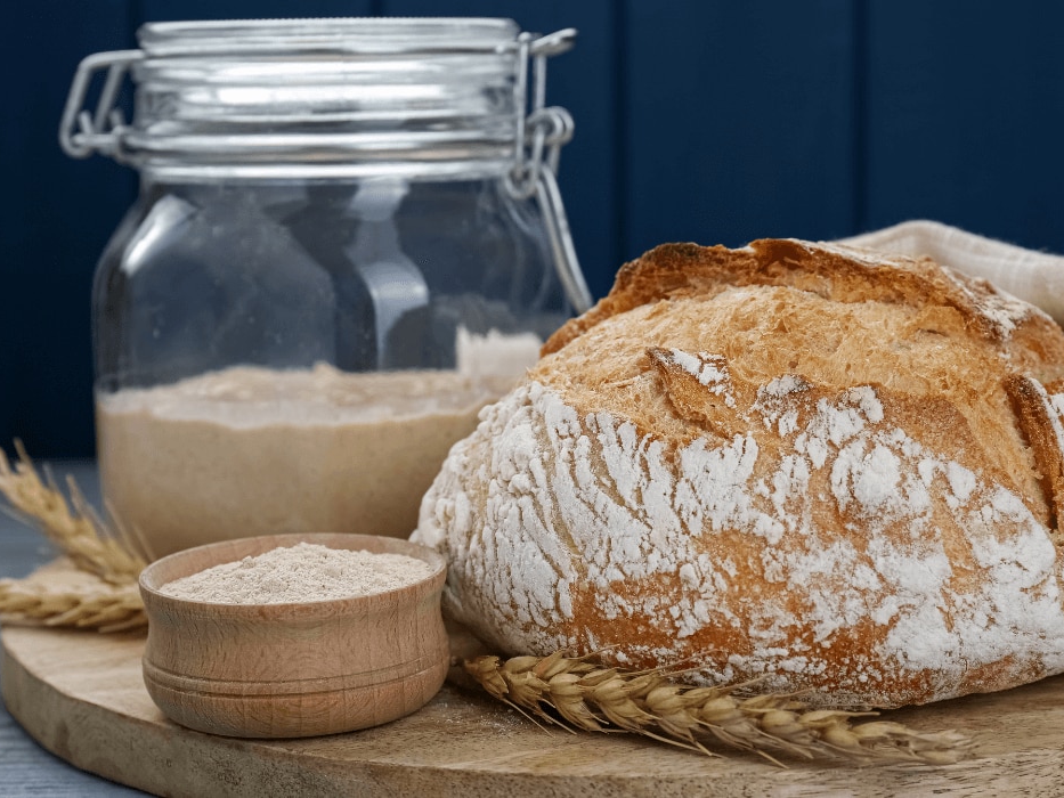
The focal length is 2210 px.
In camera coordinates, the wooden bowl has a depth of 46.3 centimetres.
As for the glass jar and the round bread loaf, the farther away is the glass jar.
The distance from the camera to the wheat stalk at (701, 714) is 45.8 centimetres.
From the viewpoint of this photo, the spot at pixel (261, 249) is 56.8 centimetres away.
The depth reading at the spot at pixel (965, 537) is 47.1 centimetres.
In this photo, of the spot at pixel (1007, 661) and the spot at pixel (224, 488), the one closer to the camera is the spot at pixel (1007, 661).
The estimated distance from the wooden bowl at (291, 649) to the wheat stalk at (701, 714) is 8.7 centimetres.
